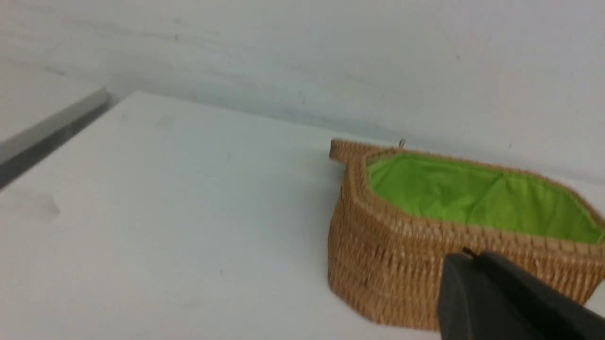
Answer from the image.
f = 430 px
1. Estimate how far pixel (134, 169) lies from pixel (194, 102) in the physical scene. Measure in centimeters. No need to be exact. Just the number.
26
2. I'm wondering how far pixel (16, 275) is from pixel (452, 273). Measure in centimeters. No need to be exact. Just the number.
41
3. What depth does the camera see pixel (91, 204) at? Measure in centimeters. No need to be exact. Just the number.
49
